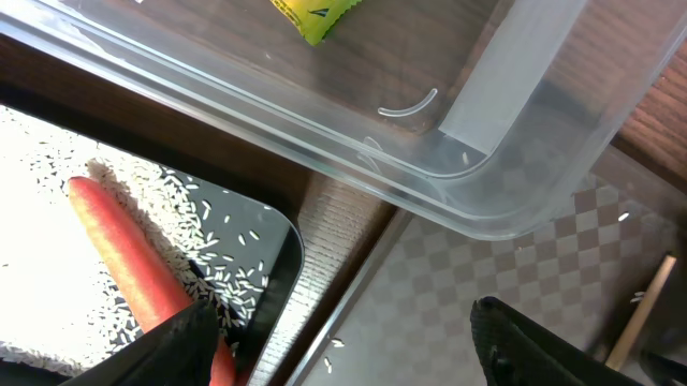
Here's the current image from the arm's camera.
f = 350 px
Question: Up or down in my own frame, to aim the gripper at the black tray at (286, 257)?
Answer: Down.

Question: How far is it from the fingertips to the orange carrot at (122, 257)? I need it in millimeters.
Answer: 137 millimeters.

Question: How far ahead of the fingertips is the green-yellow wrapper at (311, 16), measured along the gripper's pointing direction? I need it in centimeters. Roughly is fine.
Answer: 9 centimeters.

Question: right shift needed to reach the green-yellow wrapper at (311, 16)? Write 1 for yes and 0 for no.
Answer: 0

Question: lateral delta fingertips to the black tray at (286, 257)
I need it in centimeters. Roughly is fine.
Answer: 3 centimeters left.

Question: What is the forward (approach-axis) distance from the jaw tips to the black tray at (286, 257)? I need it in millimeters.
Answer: 92 millimeters.

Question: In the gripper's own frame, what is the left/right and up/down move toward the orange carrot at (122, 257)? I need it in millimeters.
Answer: 112 millimeters left and 34 millimeters down.

